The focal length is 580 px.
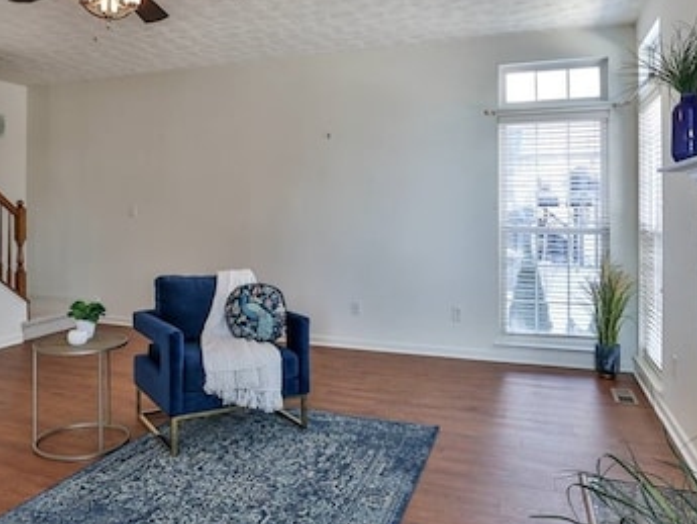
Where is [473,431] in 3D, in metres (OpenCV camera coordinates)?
(0.70, 0.96, 3.50)

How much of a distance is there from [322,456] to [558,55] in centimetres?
358

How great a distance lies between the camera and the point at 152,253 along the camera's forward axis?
19.8 ft

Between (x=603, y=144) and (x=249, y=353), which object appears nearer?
(x=249, y=353)

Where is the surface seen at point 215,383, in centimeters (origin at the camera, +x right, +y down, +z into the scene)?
(-73, 64, 313)

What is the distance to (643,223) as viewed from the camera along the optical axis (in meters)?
4.45

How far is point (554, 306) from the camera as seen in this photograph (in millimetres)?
4911

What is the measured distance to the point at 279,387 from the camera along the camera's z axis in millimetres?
3277

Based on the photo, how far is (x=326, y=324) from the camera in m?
5.47

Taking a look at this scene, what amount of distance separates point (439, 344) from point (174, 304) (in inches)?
98.9

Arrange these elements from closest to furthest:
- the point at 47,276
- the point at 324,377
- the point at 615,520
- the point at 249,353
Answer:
the point at 615,520
the point at 249,353
the point at 324,377
the point at 47,276

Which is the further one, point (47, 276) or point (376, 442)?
point (47, 276)

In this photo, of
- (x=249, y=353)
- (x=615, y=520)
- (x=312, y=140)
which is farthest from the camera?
(x=312, y=140)

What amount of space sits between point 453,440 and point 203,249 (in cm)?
341

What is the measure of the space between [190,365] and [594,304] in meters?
3.20

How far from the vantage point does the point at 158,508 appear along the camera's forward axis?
2.53 m

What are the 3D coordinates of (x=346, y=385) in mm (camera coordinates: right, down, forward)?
(-32, 884, 4337)

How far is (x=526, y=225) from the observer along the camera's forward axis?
16.1 ft

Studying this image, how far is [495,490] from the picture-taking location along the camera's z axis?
2.82m

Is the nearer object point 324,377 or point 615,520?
point 615,520

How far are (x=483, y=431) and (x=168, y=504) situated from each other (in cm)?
182

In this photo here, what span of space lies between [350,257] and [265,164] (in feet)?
4.04

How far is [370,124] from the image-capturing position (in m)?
5.15
